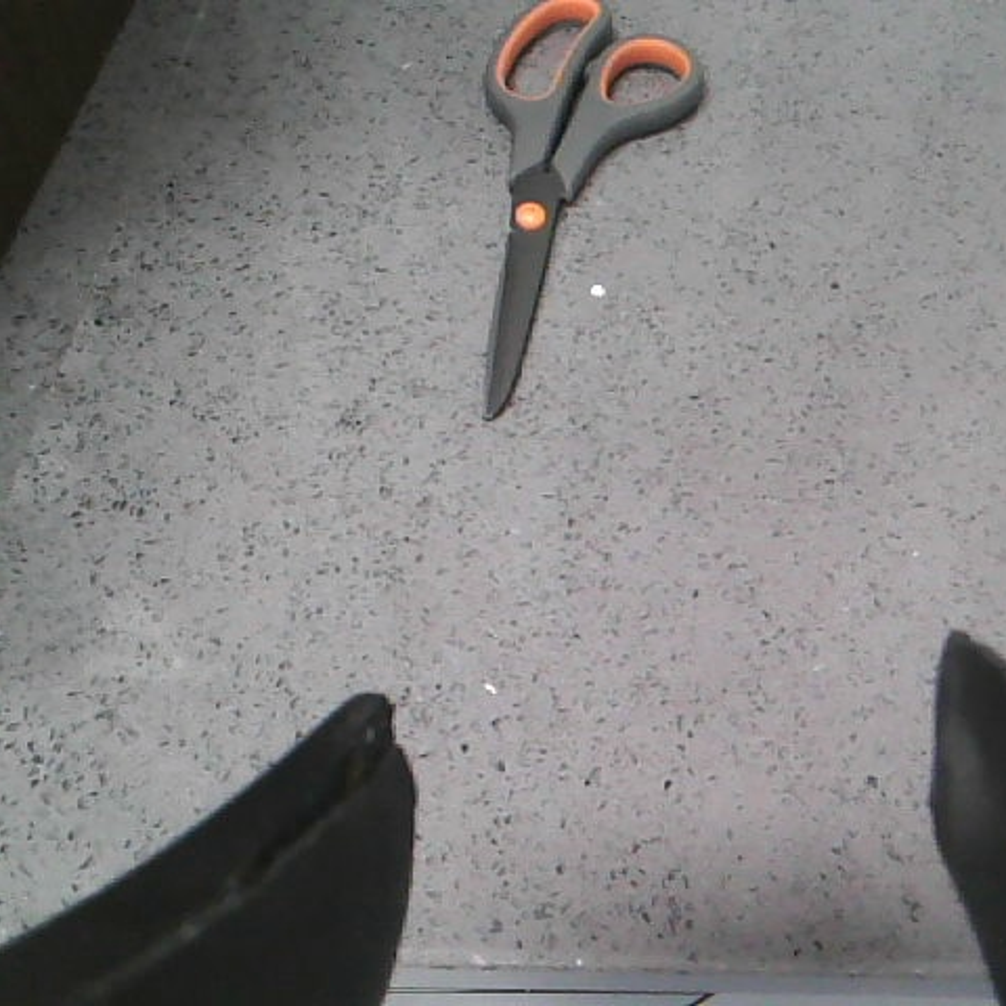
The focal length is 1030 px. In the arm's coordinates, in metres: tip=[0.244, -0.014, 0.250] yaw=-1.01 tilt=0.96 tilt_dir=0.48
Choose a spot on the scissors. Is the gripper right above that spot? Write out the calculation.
Scissors: pixel (564, 126)
Where the gripper would land: (619, 976)
Error right in the image ≈ -0.023 m
Error up in the image ≈ 0.276 m
Image right, in the arm's axes = (cos(yaw), sin(yaw)) = (cos(-1.01), sin(-1.01)) = (0.532, -0.847)
Image up, in the arm's axes = (-sin(yaw), cos(yaw)) = (0.847, 0.532)
Move = error right × image right + error up × image up = -0.023 × (0.532, -0.847) + 0.276 × (0.847, 0.532) = (0.222, 0.166) m
Goal = tip + move = (0.244, -0.014) + (0.222, 0.166) = (0.466, 0.152) m
Length of the move = √(0.222² + 0.166²) = 0.277 m
Lined up (within 0.02 m)? 0.277 ≥ 0.02, so no
